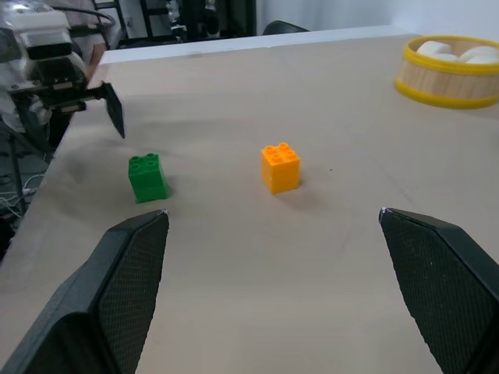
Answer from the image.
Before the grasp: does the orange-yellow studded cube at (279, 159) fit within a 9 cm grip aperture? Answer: Yes
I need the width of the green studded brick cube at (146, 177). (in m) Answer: 0.030 m
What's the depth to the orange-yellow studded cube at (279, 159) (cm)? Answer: 27.5 cm
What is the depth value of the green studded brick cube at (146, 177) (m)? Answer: 0.280 m
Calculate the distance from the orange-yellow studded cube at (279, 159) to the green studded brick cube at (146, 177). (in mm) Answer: 122 mm
